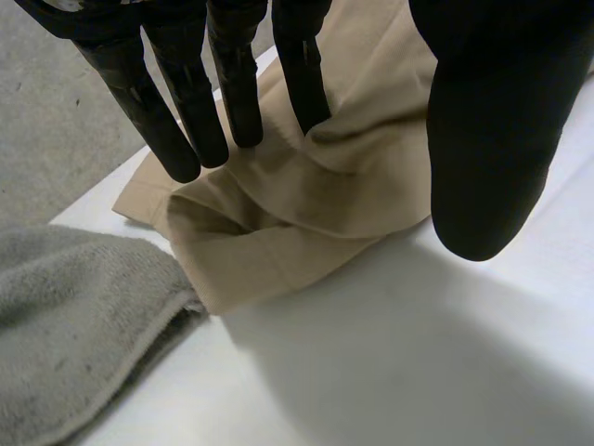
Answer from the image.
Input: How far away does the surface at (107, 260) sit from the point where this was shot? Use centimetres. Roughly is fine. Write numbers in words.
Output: Twenty-two centimetres.
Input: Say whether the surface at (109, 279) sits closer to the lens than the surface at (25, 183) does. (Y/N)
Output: Y.
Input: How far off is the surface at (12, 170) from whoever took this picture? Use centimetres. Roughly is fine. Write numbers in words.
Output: Fifty centimetres.
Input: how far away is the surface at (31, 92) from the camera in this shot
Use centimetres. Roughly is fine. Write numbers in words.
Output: Forty-eight centimetres.
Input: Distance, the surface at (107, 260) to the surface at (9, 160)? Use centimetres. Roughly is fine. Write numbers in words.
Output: Forty centimetres.
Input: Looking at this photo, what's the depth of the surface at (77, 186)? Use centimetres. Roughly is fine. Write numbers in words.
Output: Fifty-four centimetres.
